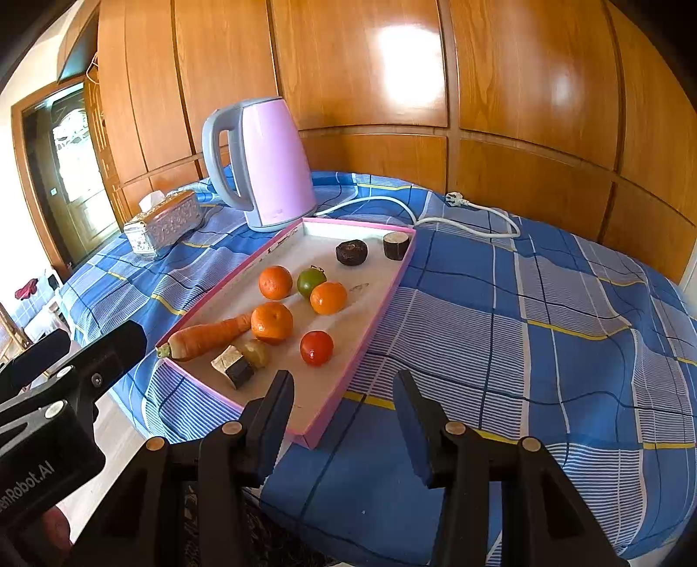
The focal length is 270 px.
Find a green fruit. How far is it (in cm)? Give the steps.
Position in the image: (310, 281)
Endpoints: (298, 292), (320, 269)
Apparent size = √((320 − 298)² + (292 − 269)²) = 32 px
Real size ≈ 3.5 cm
Depth = focal length × real size ÷ apparent size = 270 × 3.5 ÷ 32 = 29.5 cm
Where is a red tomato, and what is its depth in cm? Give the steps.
Position in the image: (317, 348)
Endpoints: (316, 330), (316, 366)
Apparent size = 366 − 330 = 36 px
Real size ≈ 3.0 cm
Depth = focal length × real size ÷ apparent size = 270 × 3.0 ÷ 36 = 22.5 cm
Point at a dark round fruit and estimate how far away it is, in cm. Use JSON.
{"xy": [352, 252], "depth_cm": 33.1}
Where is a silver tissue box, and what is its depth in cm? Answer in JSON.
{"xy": [166, 223], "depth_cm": 46.6}
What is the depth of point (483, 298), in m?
0.288
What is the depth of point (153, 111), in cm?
59.7
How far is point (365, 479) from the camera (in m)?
0.154
